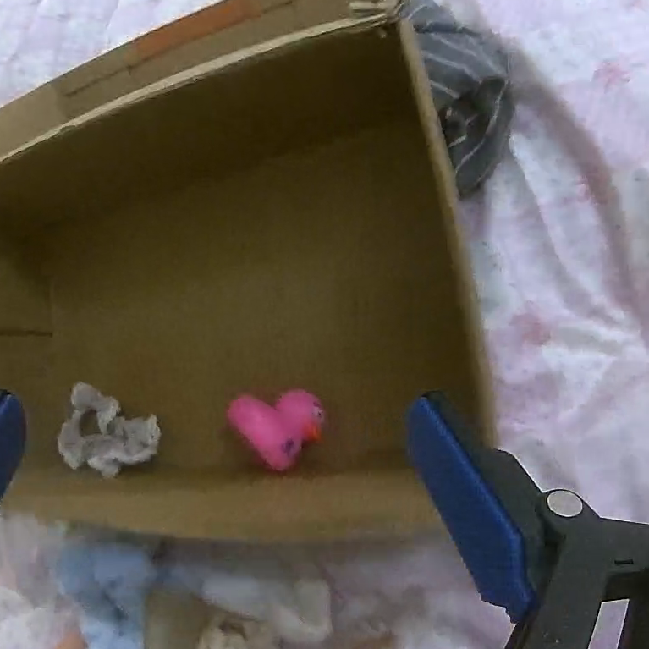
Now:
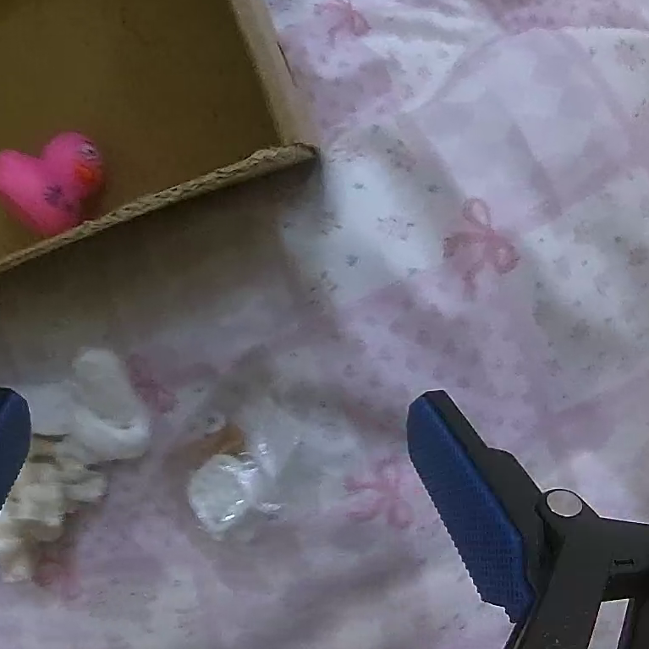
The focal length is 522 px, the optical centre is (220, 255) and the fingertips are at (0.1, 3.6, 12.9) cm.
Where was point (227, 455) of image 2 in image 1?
out of view
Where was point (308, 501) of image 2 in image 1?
out of view
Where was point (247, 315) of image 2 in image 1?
[418, 562]
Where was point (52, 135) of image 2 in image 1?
[285, 388]
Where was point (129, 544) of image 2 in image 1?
out of view
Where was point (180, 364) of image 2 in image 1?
[362, 586]
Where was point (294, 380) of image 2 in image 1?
[440, 610]
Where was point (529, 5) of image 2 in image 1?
out of view
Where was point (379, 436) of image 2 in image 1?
out of view
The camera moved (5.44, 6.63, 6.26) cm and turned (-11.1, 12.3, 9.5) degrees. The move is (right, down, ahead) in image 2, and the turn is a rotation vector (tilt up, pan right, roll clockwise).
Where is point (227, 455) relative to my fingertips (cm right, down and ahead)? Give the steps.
Same point in image 1: out of view, so can't triangulate
Depth ≈ 15.9 cm
Right of the camera ≈ 0.2 cm
Down from the camera ≈ 6.4 cm
From the fingertips = (right, down, depth) - fingertips = (0.2, 6.4, 15.9) - (0.1, 3.6, 12.9) = (0.1, 2.8, 3.0) cm
Between the fingers? no
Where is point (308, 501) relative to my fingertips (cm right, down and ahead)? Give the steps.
Same point in image 1: out of view, so can't triangulate
Depth ≈ 15.5 cm
Right of the camera ≈ 2.9 cm
Down from the camera ≈ 8.0 cm
From the fingertips = (right, down, depth) - fingertips = (2.9, 8.0, 15.5) - (0.1, 3.6, 12.9) = (2.8, 4.4, 2.6) cm
Between the fingers? no
